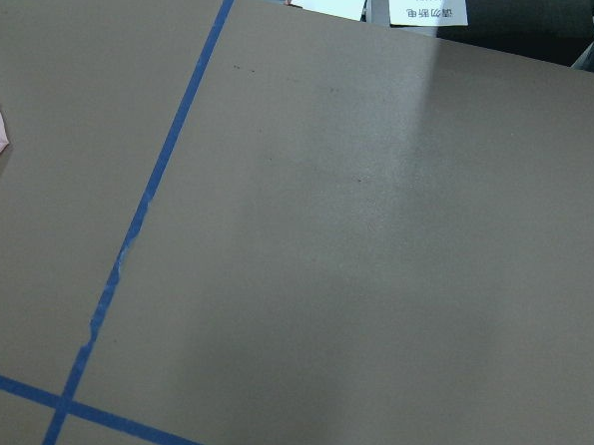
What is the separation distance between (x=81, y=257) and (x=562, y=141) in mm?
431

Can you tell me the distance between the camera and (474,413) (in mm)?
351

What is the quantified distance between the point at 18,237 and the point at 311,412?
291mm

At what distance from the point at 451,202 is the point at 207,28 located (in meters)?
0.287

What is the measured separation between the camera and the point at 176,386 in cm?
36.5

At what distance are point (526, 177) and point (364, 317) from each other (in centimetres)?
18.7

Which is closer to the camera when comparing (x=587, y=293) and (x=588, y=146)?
(x=587, y=293)

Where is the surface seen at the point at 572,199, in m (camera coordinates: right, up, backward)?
(0.235, 0.020, -0.392)

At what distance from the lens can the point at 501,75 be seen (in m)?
0.426

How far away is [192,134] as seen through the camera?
0.423 meters

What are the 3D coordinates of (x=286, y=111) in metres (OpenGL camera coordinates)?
(-0.010, 0.103, -0.425)

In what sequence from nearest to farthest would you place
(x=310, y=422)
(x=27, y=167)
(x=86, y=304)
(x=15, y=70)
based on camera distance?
(x=310, y=422) < (x=86, y=304) < (x=27, y=167) < (x=15, y=70)

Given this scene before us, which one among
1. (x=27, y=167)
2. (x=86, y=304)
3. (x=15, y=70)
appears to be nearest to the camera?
(x=86, y=304)

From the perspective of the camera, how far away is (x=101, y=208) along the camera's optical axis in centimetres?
40.7

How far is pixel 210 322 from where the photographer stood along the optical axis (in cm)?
37.7

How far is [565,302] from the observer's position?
370 millimetres

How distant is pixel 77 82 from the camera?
44.3 cm

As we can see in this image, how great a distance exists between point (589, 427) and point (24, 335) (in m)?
0.449

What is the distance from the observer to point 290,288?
15.02 inches

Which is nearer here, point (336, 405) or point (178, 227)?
point (336, 405)

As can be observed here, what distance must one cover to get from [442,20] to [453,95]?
11.2 cm

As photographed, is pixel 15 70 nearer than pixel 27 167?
No

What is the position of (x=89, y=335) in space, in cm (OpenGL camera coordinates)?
(-17.0, -9.3, -37.8)
